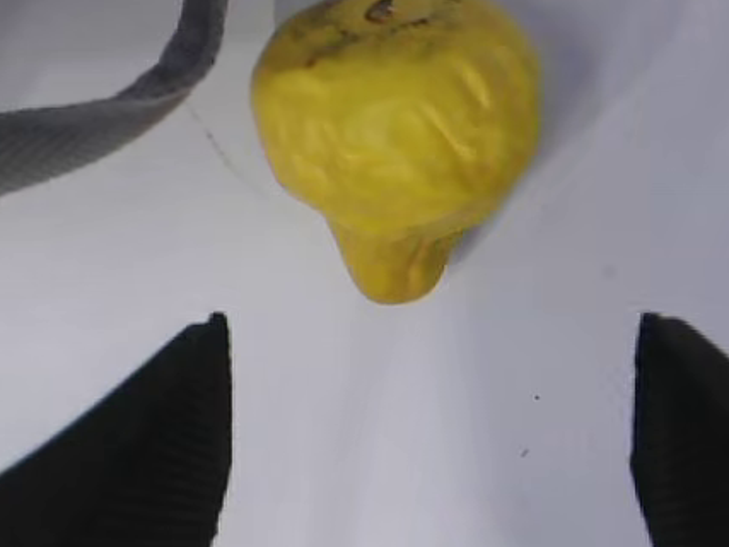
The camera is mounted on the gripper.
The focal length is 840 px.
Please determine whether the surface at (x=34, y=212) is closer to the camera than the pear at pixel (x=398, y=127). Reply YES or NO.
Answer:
NO
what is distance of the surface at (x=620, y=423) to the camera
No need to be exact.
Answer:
27 centimetres
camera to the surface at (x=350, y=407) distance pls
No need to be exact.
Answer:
29 centimetres
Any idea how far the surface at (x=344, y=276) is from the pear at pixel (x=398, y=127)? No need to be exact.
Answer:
10 centimetres
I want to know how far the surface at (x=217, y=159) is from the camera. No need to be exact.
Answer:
28 centimetres
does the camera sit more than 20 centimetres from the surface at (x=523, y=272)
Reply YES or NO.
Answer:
YES
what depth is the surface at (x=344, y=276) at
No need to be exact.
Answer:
28 centimetres
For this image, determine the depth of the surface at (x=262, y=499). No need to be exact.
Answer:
30 centimetres
